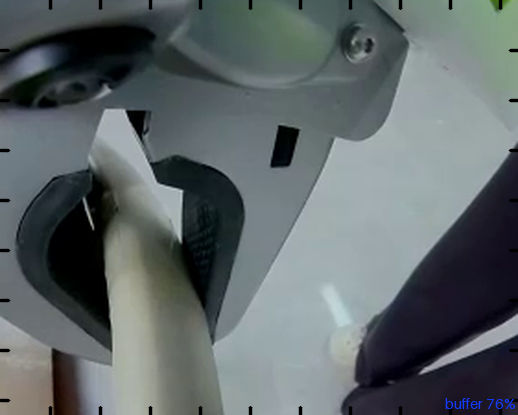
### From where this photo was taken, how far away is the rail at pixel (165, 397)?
~0.051 meters

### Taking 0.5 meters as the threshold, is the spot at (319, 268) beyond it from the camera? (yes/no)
yes

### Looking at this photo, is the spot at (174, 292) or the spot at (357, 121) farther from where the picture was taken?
the spot at (357, 121)

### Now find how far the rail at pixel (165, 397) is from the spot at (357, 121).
~0.099 meters

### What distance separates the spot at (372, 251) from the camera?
~0.950 meters

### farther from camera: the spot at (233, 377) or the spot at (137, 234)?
the spot at (233, 377)

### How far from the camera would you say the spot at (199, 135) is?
~0.083 meters

